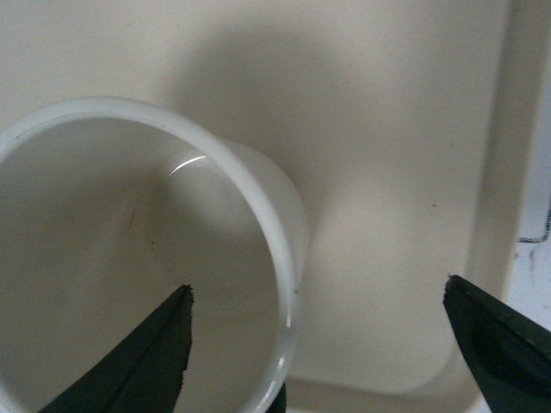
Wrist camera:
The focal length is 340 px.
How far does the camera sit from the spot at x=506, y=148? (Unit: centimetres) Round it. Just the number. 14
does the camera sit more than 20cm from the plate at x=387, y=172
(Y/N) N.
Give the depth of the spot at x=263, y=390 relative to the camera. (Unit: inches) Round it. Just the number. 3
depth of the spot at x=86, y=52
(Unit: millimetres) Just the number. 168
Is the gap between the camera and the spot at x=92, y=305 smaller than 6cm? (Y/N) N.
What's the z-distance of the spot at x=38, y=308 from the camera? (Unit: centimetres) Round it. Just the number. 11
